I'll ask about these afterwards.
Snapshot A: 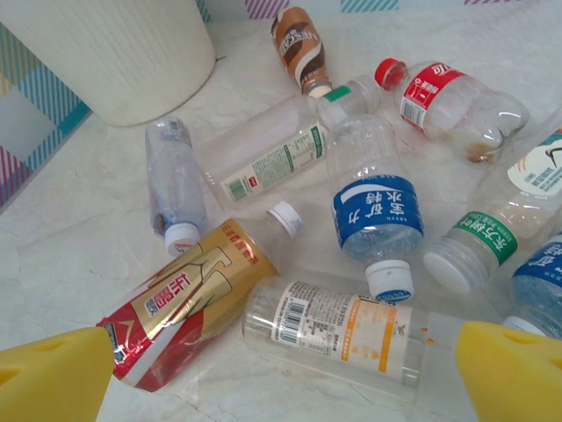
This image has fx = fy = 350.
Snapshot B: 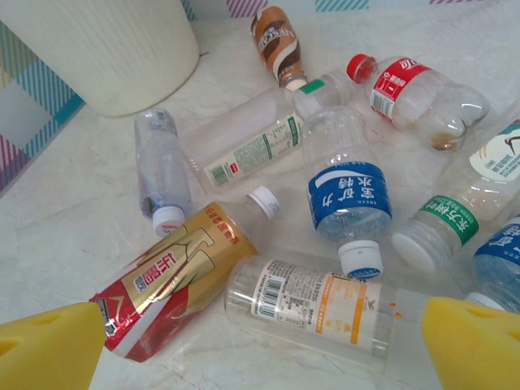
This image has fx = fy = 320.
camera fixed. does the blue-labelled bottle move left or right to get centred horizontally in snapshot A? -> left
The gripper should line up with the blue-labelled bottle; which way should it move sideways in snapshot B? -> right
